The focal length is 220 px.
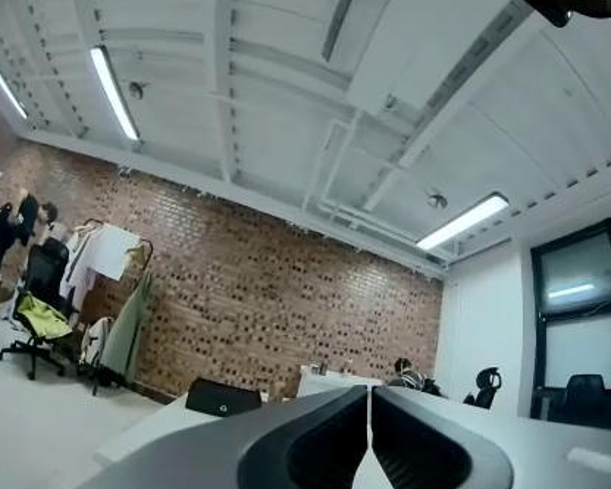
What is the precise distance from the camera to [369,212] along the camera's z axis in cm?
263.4

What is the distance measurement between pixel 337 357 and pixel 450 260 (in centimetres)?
209.1

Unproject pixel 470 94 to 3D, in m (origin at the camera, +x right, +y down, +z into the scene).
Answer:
(1.001, -1.069, 1.096)

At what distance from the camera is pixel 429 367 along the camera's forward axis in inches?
93.81

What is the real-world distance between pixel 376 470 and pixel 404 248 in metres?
2.966

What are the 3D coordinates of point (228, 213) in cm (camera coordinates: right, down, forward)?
(-95.6, -38.9, 283.4)

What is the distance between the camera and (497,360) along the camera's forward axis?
147.7 centimetres

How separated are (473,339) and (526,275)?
0.990 meters

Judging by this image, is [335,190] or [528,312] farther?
[335,190]

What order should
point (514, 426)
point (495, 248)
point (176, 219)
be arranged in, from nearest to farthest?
point (514, 426) → point (495, 248) → point (176, 219)

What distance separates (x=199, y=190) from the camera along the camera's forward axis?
290.0cm

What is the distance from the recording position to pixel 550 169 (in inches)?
47.64

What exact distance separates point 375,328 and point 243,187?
8.290 ft

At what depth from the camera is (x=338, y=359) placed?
91.38 inches

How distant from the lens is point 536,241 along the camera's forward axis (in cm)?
165.5

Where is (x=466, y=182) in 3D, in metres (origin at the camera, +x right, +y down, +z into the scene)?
(1.559, -0.693, 1.837)

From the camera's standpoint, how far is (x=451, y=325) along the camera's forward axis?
93.77 inches

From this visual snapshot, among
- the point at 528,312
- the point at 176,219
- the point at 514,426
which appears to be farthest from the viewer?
the point at 176,219

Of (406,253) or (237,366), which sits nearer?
(237,366)

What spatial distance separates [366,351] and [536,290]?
216.2 cm

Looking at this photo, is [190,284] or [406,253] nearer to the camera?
[190,284]

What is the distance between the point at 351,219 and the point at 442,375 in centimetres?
237.3

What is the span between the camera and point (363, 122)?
183.8 cm
